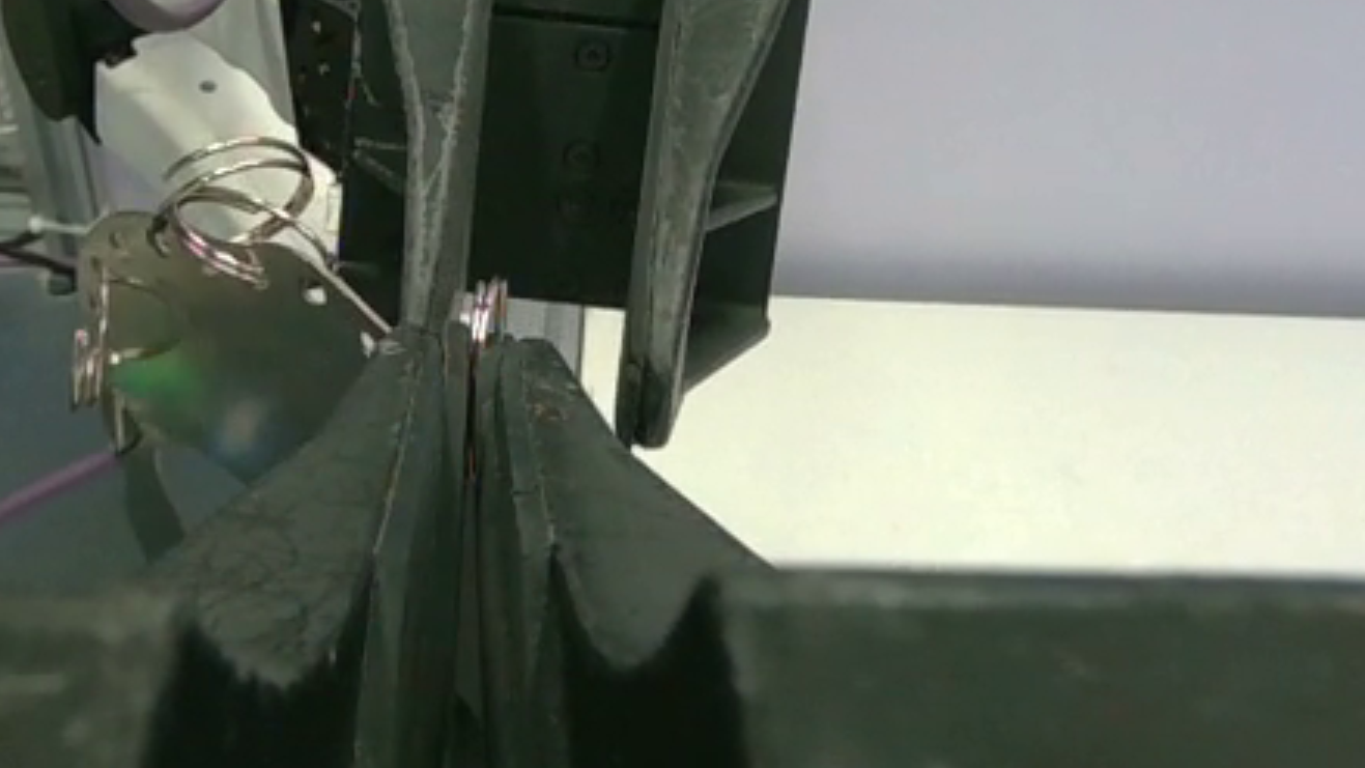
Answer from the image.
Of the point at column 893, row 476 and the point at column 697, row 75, the point at column 697, row 75 is higher.
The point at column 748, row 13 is 376mm above the table.
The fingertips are 371mm off the table.
